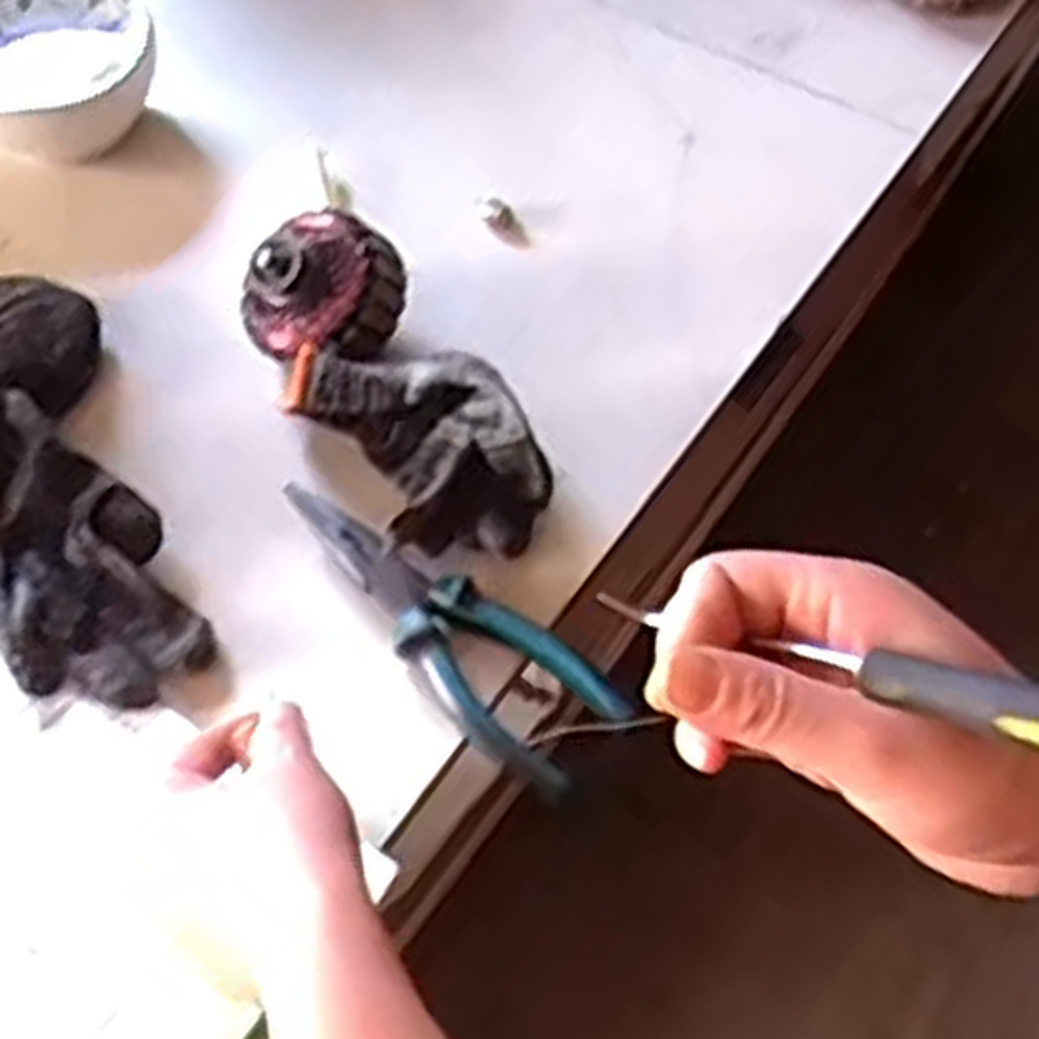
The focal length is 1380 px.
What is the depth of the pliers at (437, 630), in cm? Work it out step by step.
Opposite edges: (320, 496), (611, 726)
Actual size across the view ≈ 15.9 cm
Size in the image = √((611 - 320)² + (726 - 496)²) = 371 px
Depth = focal length · actual size / size in the image = 1380 · 15.9 / 371 = 59.1 cm
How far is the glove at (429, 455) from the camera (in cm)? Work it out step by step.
Opposite edges: (328, 347), (513, 559)
Actual size across the view ≈ 12.6 cm
Size in the image = √((513 - 328)² + (559 - 347)²) = 281 px
Depth = focal length · actual size / size in the image = 1380 · 12.6 / 281 = 61.9 cm
